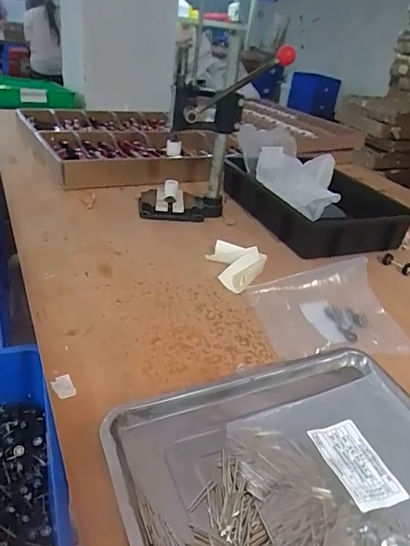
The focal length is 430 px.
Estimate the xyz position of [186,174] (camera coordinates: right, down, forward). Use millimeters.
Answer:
(-53, -285, 1256)

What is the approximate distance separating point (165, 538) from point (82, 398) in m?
0.197

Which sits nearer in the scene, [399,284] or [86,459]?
[86,459]

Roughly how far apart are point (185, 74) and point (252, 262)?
429mm

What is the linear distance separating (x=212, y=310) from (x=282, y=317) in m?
0.114

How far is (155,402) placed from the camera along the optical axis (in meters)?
0.513

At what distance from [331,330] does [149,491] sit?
1.345ft

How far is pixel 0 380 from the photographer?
850 mm

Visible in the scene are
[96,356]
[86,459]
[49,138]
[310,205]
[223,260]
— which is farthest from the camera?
[49,138]

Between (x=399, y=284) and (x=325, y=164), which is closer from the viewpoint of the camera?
(x=399, y=284)

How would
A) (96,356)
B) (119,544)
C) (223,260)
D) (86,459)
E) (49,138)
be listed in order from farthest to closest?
(49,138) > (223,260) > (96,356) > (86,459) > (119,544)

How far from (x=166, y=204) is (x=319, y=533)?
764mm

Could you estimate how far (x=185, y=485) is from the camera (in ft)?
1.449

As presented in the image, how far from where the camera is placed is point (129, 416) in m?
0.494

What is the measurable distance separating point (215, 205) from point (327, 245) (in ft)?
0.980

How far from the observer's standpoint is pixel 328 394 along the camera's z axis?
0.552 meters

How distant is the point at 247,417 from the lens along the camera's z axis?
1.714ft

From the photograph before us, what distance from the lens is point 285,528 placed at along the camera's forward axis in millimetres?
410

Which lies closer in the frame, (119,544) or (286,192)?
(119,544)

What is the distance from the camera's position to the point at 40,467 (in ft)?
2.538

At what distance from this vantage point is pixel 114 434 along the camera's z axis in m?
0.473

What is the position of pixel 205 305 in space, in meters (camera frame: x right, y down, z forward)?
(0.001, 0.055, 0.727)

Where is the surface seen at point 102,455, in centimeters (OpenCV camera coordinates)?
(-11.0, 19.5, 46.4)
